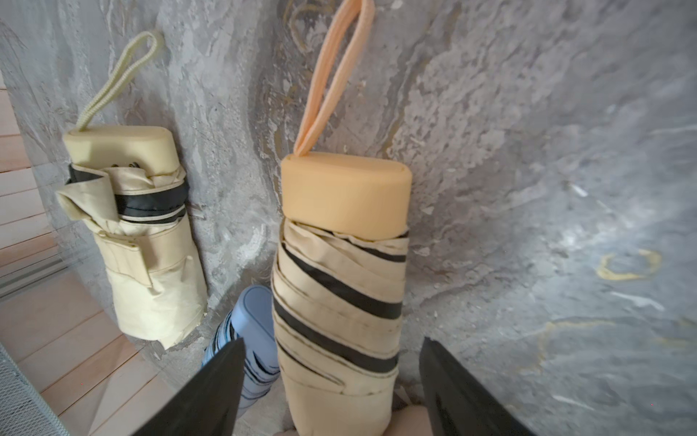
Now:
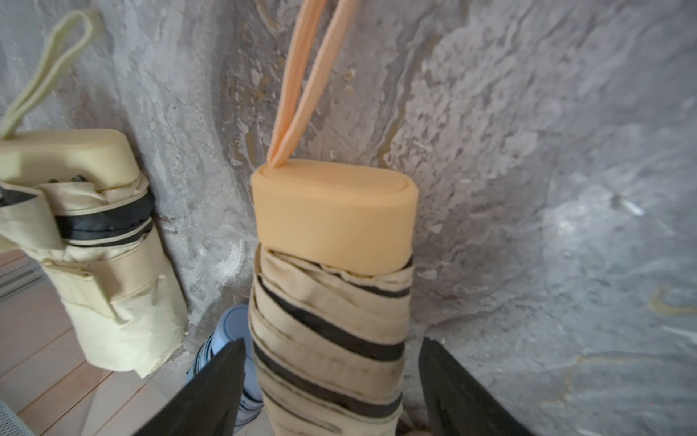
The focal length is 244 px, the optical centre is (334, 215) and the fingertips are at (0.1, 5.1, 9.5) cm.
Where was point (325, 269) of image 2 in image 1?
[336, 235]
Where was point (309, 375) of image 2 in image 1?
[319, 327]
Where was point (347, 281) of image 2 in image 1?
[354, 244]
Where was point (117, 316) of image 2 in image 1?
[152, 287]
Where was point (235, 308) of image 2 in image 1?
[254, 287]
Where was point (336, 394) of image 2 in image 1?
[341, 346]
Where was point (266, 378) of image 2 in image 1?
[283, 333]
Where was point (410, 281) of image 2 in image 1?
[405, 249]
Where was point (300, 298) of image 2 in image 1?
[316, 259]
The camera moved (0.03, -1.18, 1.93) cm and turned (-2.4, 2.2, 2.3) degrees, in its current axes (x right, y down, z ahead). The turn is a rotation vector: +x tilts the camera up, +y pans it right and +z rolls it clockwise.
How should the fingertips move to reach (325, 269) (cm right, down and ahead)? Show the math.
Same point in image 1: (336, 235)
Lens distortion: small
With the camera's turn undone = (336, 235) rotated by (2.4, -2.2, -2.3) degrees = (327, 225)
Parallax in y = 225 - 269 = -44 px
Pixels from centre = 225 - 215 = 10 px
Depth = (focal length × move down - pixels from centre × move ahead) / parallax = (244 × (-1.18) - 10 × 1.93) / (-44) = (-287.92 - 19.3) / (-44) = -307.22 / (-44) = 7.0 cm
Right of the camera ≈ -0.3 cm
Down from the camera ≈ 1.4 cm
From the fingertips = (right, down, depth) - fingertips = (-0.3, 1.4, 7.0) - (0.1, 5.1, 9.5) = (-0.4, -3.7, -2.5) cm
If I closed now, would that point be between the fingertips? no
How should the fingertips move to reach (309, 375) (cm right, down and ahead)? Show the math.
Same point in image 1: (319, 327)
Lens distortion: small
With the camera's turn undone = (319, 327) rotated by (2.4, -2.2, -2.3) degrees = (314, 316)
Parallax in y = 316 - 375 = -59 px
Pixels from centre = 316 - 215 = 101 px
Depth = (focal length × move down - pixels from centre × move ahead) / parallax = (244 × (-1.18) - 101 × 1.93) / (-59) = (-287.92 - 194.93) / (-59) = -482.85 / (-59) = 8.2 cm
Right of the camera ≈ -0.9 cm
Down from the camera ≈ 5.0 cm
From the fingertips = (right, down, depth) - fingertips = (-0.9, 5.0, 8.2) - (0.1, 5.1, 9.5) = (-1.0, -0.1, -1.3) cm
If I closed now, would that point be between the fingertips? yes
